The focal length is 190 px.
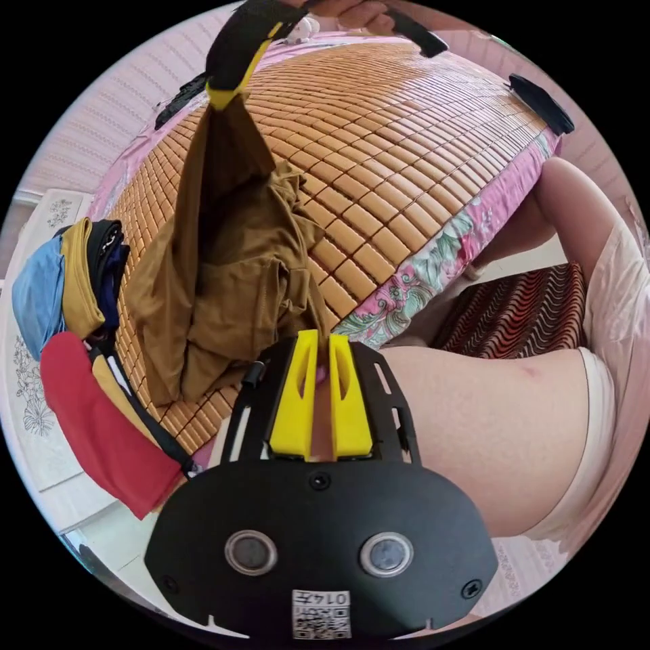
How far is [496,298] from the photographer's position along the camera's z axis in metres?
0.412

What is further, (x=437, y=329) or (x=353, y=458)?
(x=437, y=329)

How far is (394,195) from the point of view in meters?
0.192

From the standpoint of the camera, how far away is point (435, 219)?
186 millimetres

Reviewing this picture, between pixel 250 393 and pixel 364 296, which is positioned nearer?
pixel 250 393

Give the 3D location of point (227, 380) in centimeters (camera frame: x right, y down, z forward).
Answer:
(-13.3, 6.5, 23.1)

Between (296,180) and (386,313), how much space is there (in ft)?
0.675

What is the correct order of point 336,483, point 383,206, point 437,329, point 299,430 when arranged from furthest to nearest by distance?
point 437,329 > point 383,206 > point 299,430 > point 336,483

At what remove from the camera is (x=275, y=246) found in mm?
190

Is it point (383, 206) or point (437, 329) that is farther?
point (437, 329)

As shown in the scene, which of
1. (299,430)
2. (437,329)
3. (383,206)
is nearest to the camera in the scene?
(299,430)

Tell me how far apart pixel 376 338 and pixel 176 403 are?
0.350 m

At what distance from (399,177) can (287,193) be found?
5.75 inches

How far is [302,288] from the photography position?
186 mm

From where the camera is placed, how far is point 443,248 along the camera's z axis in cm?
19.7

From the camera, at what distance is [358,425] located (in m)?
0.068

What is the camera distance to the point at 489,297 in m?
0.442

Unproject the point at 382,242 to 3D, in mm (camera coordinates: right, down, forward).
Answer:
(64, -101, 197)

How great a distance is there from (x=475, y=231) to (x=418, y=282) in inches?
4.88

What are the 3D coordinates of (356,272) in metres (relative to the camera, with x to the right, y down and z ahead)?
(0.033, -0.065, 0.203)

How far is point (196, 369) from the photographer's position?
0.221 meters

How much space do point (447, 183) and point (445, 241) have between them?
9.1 cm

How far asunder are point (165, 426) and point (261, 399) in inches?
15.34
